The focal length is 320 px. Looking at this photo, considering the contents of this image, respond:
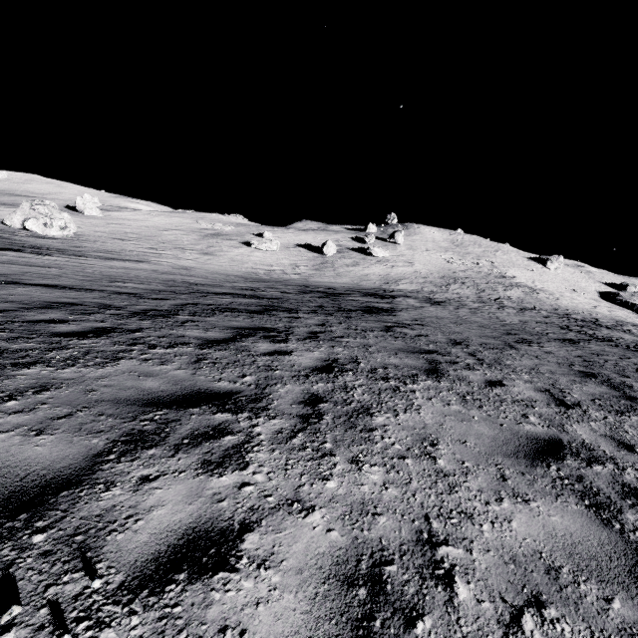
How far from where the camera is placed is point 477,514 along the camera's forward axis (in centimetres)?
250

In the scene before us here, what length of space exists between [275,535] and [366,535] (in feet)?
2.00

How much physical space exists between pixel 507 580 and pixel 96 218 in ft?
163

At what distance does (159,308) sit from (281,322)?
127 inches

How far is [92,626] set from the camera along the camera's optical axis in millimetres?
1432

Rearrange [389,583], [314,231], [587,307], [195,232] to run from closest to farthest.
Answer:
[389,583] < [587,307] < [195,232] < [314,231]

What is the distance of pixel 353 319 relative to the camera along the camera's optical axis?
11320 mm

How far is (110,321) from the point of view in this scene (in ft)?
20.8

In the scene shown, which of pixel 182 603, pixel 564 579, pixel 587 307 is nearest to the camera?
pixel 182 603

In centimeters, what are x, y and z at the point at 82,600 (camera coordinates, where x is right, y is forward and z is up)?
(-113, 152, -134)

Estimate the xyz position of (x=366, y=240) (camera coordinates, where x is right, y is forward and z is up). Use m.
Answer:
(7.92, 53.38, 13.09)

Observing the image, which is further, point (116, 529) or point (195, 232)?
point (195, 232)

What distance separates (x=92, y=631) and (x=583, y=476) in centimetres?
419

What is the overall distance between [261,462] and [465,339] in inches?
371

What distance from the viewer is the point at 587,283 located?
2442 inches

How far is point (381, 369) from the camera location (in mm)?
5805

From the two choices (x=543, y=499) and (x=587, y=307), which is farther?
(x=587, y=307)

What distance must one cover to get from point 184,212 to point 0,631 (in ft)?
210

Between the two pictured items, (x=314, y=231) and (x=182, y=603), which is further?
(x=314, y=231)

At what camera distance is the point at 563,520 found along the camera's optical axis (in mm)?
2588

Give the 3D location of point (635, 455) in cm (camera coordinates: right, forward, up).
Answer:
(392, 395, -169)

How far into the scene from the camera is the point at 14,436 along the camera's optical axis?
253 cm

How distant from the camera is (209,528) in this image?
2012mm
